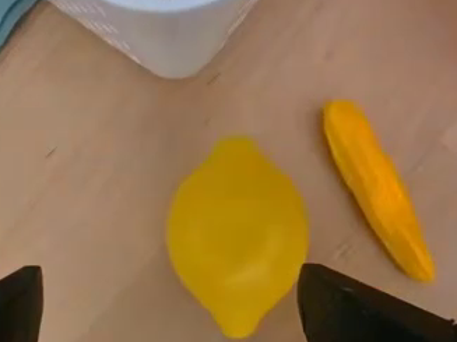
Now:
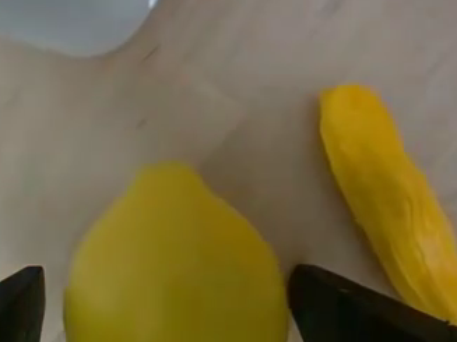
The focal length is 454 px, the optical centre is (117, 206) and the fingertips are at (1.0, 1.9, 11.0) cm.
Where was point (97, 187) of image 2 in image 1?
[175, 164]
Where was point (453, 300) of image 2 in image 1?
[411, 239]
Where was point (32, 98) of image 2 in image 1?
[133, 106]
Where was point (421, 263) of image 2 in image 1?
[389, 210]
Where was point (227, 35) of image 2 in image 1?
[263, 69]
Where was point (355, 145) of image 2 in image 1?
[346, 136]
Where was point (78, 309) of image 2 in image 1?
[177, 232]
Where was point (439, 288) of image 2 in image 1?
[401, 226]
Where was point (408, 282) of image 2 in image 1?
[381, 222]
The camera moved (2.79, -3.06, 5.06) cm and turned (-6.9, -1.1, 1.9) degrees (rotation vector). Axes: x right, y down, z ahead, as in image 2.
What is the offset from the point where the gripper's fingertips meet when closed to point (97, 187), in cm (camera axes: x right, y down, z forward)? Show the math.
Same point in image 1: (175, 164)
Lens distortion: small
Without the rotation = (175, 164) rotated by (6.9, 1.1, -1.9) degrees = (183, 106)
Disparity in x = 183 - 97 = 86 px
Pixels from centre = 183 - 117 = 66 px
Depth = (focal length · move right - pixels from centre · move ahead) / disparity = (454 · 2.79 - 66 · 5.06) / 86 = (1266.66 - 333.96) / 86 = 932.7 / 86 = 10.8 cm
Right of the camera = (x - centre x) · depth / focal length = (97 - 117) · 10.8 / 454 = -0.5 cm
Down from the camera = (y - centre y) · depth / focal length = (187 - 206) · 10.8 / 454 = -0.5 cm
Offset = (right, down, depth) - fingertips = (-0.5, -0.5, 10.8) - (1.0, 1.9, 11.0) = (-1.5, -2.4, -0.2) cm
If I closed now, would that point be between the fingertips? no
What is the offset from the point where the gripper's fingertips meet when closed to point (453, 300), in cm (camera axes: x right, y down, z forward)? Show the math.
Same point in image 1: (411, 239)
Lens distortion: small
Without the rotation = (411, 239) rotated by (6.9, 1.1, -1.9) degrees = (424, 174)
Disparity in y = 174 - 300 = -126 px
Pixels from centre = 174 - 206 = -32 px
Depth = (focal length · move down - pixels from centre · move ahead) / disparity = (454 · (-3.06) - (-32) · 5.06) / (-126) = (-1389.24 - (-161.92)) / (-126) = -1227.32 / (-126) = 9.7 cm
Right of the camera = (x - centre x) · depth / focal length = (453 - 117) · 9.7 / 454 = 7.2 cm
Down from the camera = (y - centre y) · depth / focal length = (300 - 206) · 9.7 / 454 = 2.0 cm
Offset = (right, down, depth) - fingertips = (7.2, 2.0, 9.7) - (1.0, 1.9, 11.0) = (6.2, 0.1, -1.3) cm
If I closed now, would that point be between the fingertips? no
